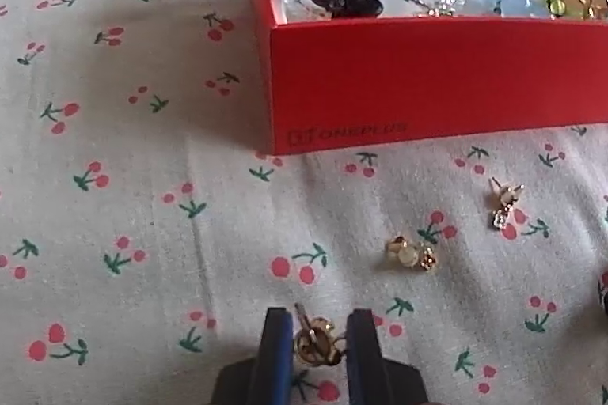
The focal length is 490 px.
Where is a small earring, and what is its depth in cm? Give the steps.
Location: (414, 257)
Edge pixels: (386, 246), (436, 262)
Apparent size = √((436 − 386)² + (262 − 246)²) = 52 px
True size ≈ 1.7 cm
Distance from the camera = focal length × true size / apparent size = 490 × 1.7 / 52 = 16.0 cm
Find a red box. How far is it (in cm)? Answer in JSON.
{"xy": [387, 78], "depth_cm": 14.2}
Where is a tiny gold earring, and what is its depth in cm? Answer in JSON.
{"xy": [317, 346], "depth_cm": 12.1}
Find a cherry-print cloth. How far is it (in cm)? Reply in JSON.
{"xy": [1, 217], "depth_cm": 13.6}
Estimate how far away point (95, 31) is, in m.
0.18
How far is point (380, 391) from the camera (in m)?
0.09
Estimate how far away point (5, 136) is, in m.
0.15
